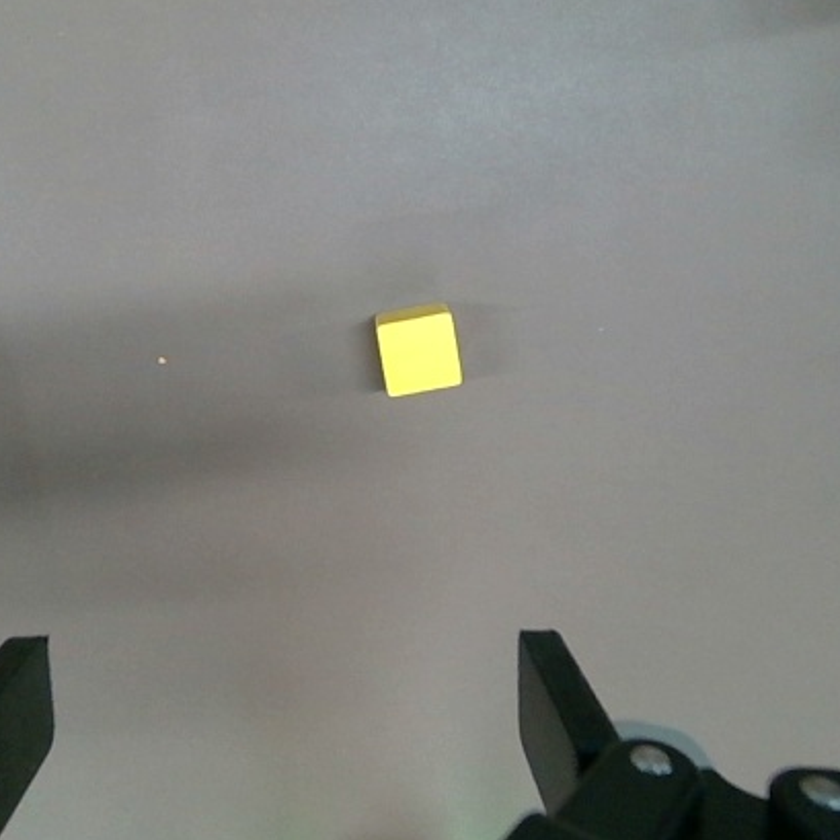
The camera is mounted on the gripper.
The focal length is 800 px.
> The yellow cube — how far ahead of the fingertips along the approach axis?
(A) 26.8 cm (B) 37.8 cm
(B) 37.8 cm
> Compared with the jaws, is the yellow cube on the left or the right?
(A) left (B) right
(B) right
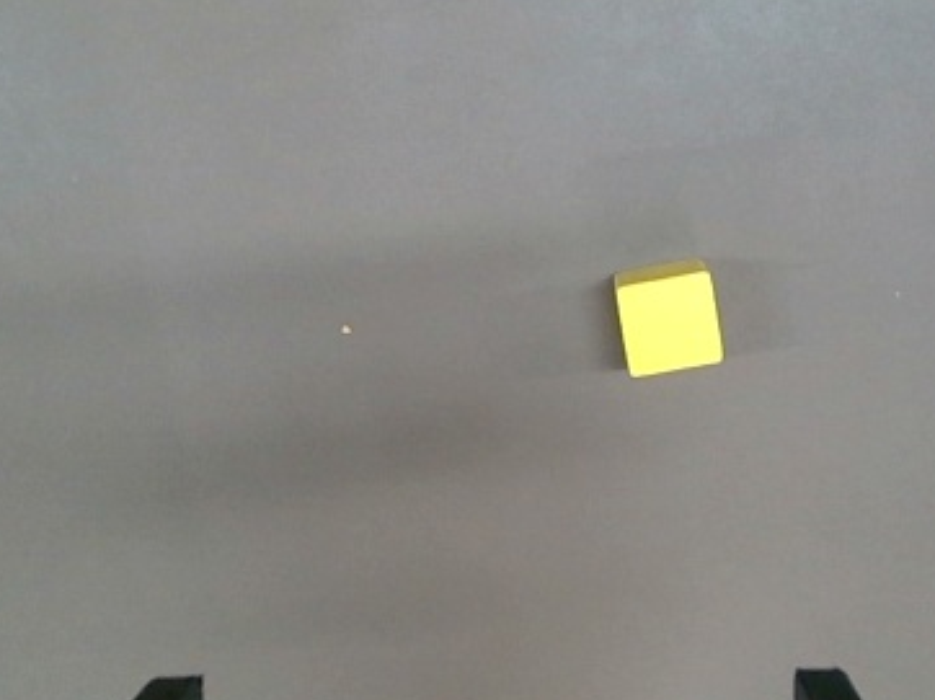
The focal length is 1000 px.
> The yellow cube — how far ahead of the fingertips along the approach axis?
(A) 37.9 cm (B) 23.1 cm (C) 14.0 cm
(A) 37.9 cm
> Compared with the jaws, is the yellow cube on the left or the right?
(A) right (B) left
(A) right
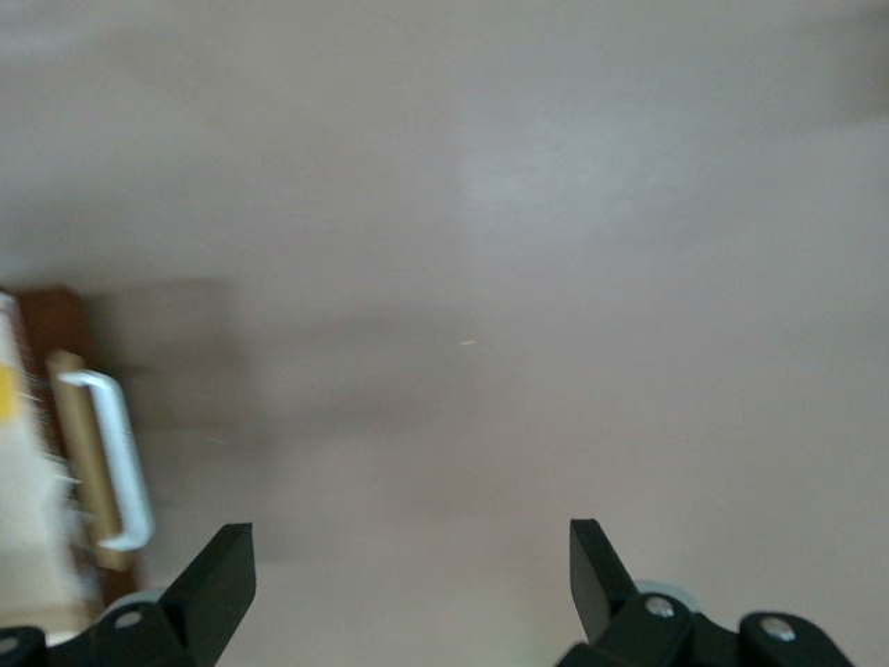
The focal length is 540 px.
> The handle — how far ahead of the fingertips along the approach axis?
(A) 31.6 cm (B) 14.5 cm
(A) 31.6 cm
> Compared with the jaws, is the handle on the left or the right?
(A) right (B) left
(B) left
